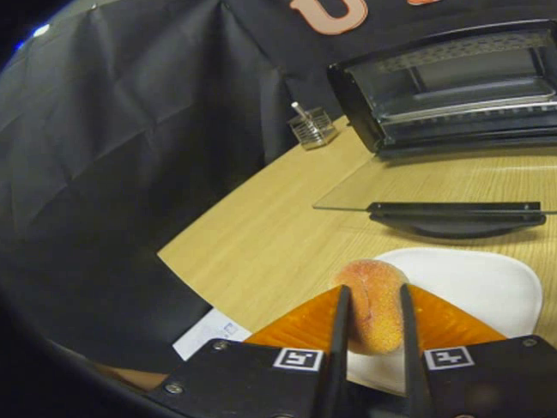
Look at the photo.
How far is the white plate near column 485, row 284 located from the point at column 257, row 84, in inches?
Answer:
46.0in.
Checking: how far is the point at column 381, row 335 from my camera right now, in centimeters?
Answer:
11.7cm.
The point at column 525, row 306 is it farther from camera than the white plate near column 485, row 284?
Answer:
No.
